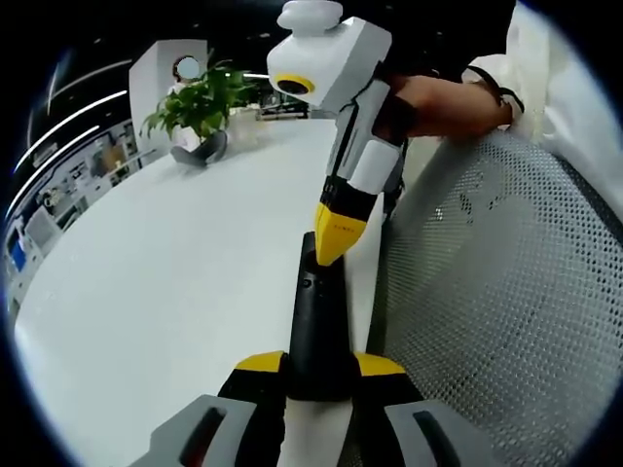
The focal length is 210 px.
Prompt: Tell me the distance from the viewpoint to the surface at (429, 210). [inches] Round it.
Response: 7 inches

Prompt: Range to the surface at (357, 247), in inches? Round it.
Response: 8 inches

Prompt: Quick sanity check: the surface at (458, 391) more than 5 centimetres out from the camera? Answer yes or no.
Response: yes

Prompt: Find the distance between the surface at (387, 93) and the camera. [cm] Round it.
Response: 9 centimetres

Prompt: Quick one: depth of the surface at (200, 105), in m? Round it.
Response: 0.41 metres

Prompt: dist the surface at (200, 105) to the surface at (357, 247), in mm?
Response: 609 millimetres

